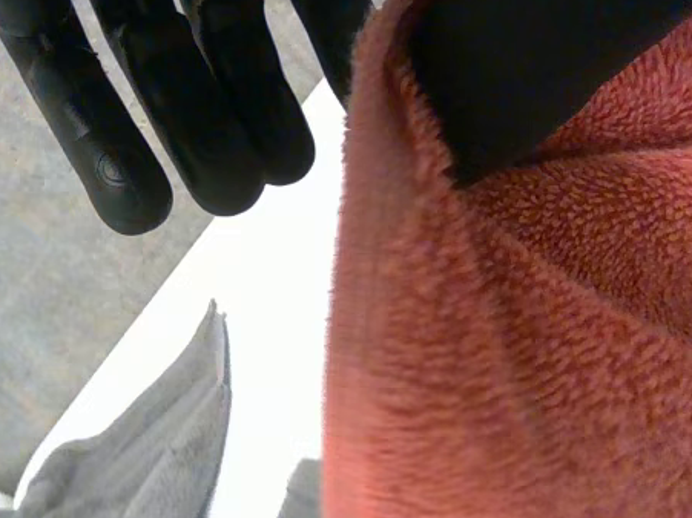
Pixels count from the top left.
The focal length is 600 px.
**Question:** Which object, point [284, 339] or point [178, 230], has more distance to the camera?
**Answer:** Point [178, 230]

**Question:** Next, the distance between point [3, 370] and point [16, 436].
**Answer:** 77 millimeters

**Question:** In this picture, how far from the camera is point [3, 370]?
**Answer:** 587 millimeters

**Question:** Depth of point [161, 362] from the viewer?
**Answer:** 533 millimeters

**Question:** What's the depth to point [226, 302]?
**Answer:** 510 millimeters

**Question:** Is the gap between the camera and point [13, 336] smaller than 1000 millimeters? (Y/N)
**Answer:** Y

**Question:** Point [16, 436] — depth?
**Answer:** 611 millimeters

